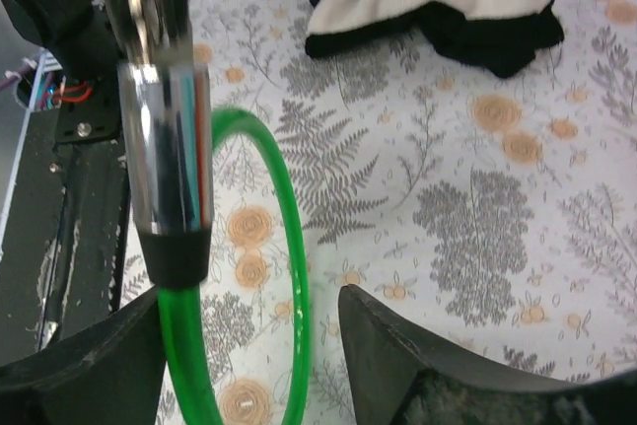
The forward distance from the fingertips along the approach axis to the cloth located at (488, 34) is 11.2 inches.
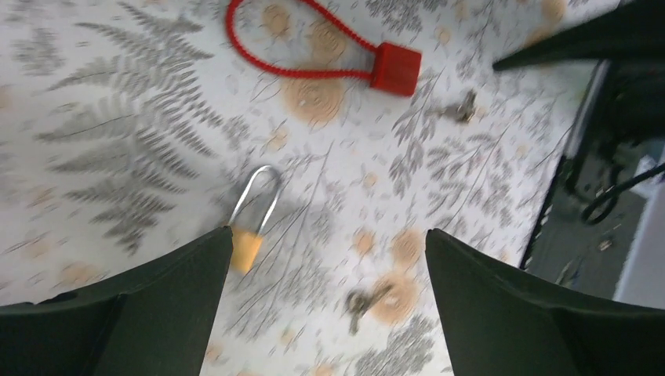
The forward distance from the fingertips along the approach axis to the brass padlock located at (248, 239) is 1.5 inches.
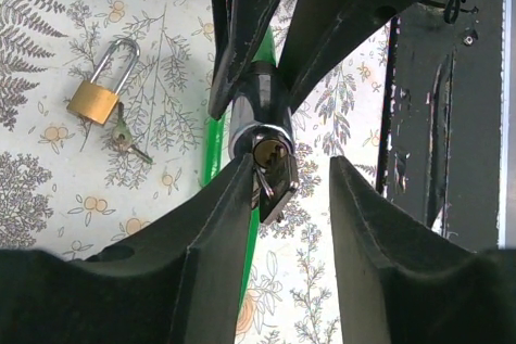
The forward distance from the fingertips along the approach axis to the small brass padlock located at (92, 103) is 5.7 inches.
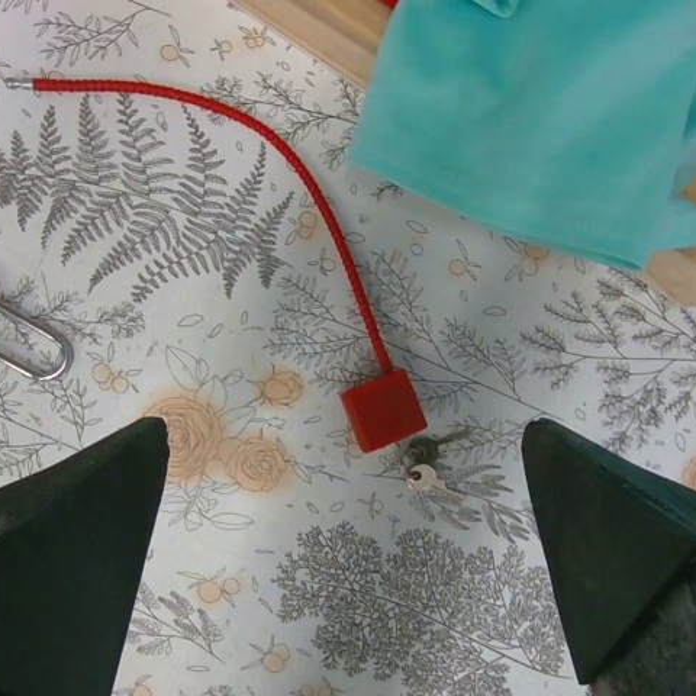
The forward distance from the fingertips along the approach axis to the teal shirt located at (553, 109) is 5.9 inches.
